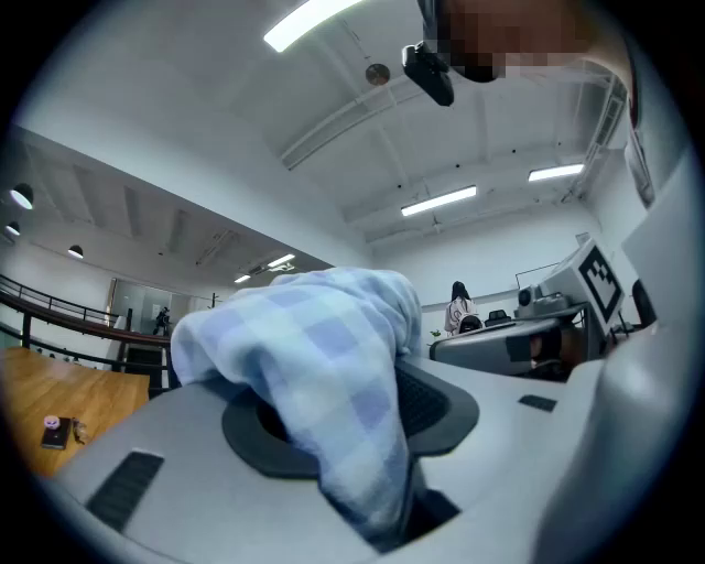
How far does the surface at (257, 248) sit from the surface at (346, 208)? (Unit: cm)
Somewhere around 290.3 centimetres.
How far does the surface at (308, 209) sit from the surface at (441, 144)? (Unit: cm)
Somewhere around 223.5 centimetres.
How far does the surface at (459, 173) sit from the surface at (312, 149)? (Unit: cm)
Somewhere around 240.1 centimetres.
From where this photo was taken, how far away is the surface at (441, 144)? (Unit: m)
I'd estimate 1.882 metres.
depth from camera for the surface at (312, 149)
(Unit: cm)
183.2 centimetres, roughly.
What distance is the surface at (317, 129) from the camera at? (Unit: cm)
It's about 162.0 centimetres away.
